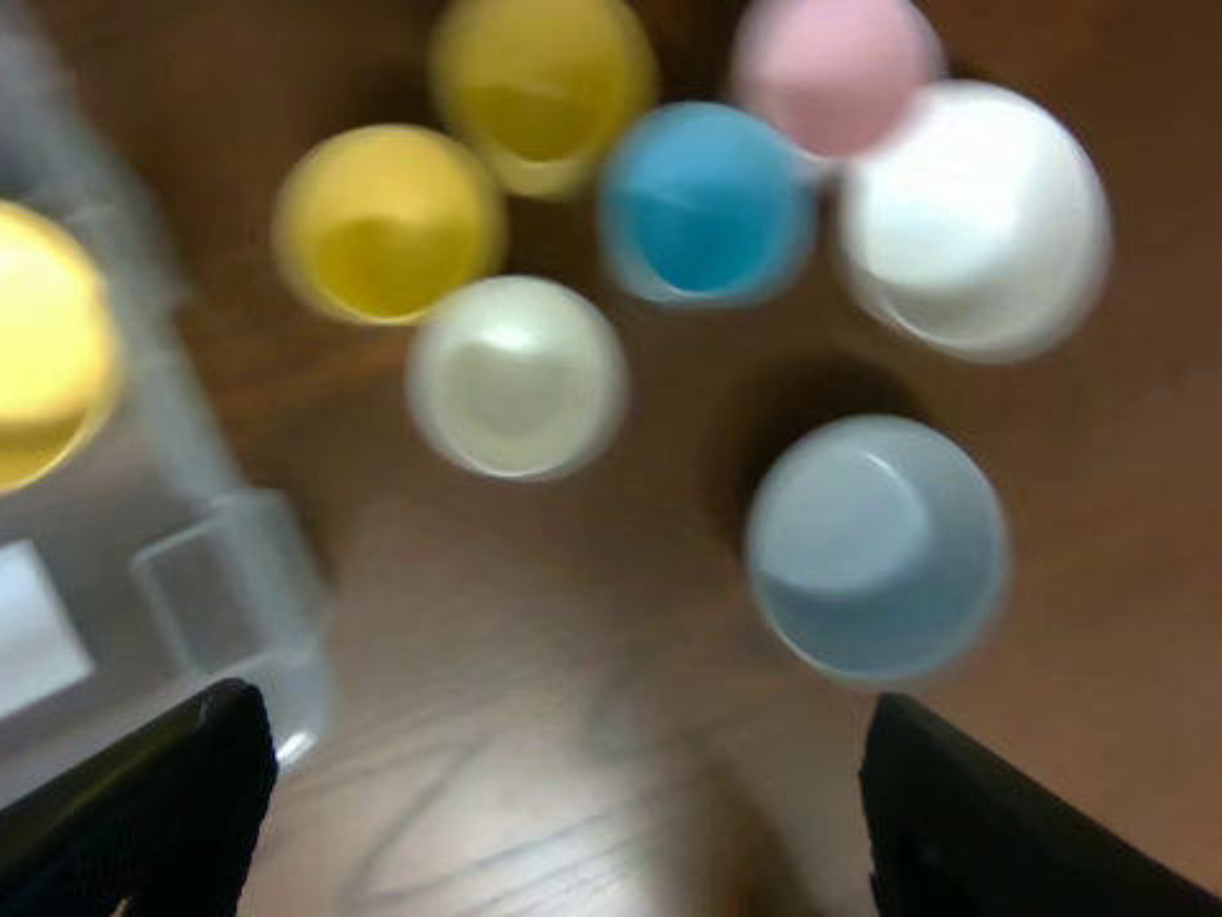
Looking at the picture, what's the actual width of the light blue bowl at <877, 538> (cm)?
12.6 cm
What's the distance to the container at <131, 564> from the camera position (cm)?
39.1 cm
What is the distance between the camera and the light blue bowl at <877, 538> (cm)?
42.0 cm
